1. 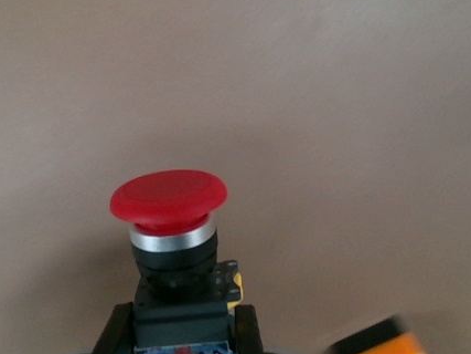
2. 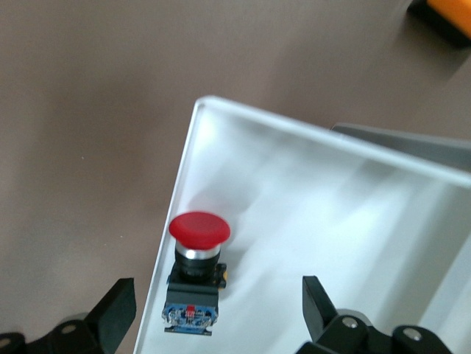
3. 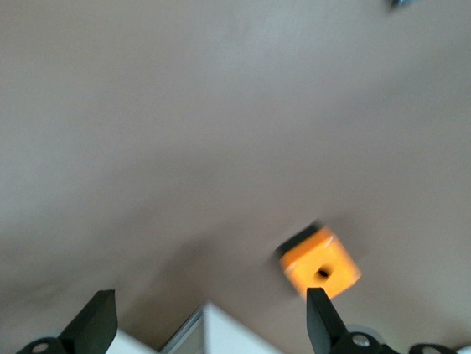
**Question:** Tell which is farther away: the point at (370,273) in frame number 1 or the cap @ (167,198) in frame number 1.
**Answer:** The point at (370,273) in frame number 1.

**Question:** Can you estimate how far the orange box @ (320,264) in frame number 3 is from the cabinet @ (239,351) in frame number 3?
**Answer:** 16.3 centimeters.

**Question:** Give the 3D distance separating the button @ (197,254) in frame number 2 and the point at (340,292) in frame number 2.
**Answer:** 11.4 centimeters.

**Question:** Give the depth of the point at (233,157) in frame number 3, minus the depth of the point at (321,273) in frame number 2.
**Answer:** 24.2 centimeters.

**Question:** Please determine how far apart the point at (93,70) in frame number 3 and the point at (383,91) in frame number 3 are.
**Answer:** 39.0 centimeters.

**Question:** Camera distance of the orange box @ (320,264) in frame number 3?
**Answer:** 43.3 centimeters.

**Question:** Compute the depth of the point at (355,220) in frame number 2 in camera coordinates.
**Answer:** 19.6 centimeters.

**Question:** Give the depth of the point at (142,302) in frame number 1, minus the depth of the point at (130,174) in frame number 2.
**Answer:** -20.2 centimeters.

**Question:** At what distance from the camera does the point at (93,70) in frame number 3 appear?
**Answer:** 41.2 centimeters.

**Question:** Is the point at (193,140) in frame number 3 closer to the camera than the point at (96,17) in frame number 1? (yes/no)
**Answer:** No.

